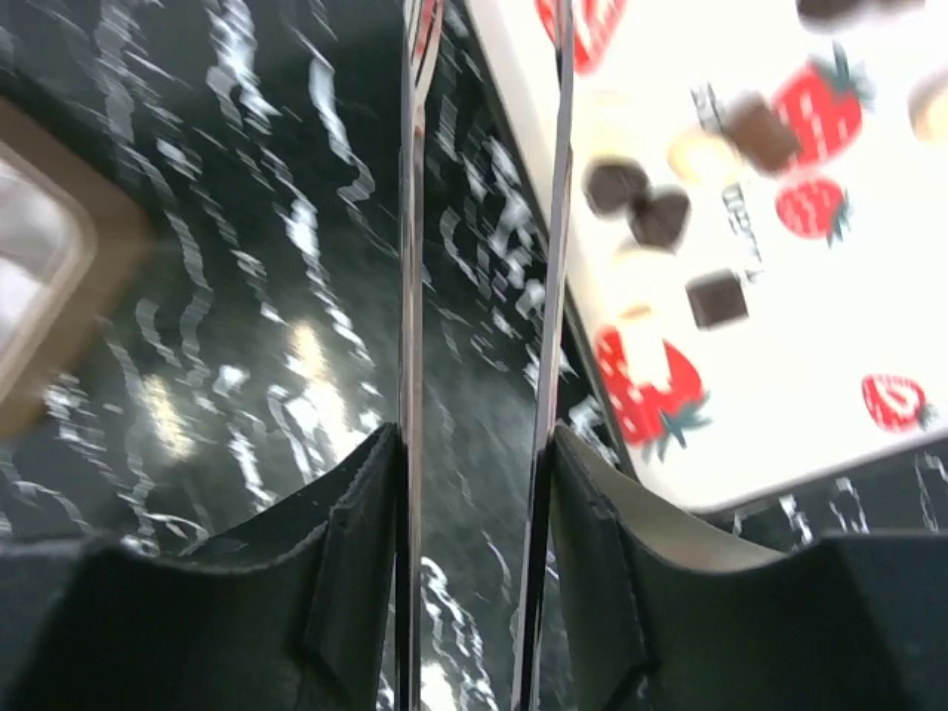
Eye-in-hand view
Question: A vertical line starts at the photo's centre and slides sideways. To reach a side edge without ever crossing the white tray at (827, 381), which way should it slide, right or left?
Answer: Left.

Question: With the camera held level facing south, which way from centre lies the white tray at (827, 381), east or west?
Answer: West.

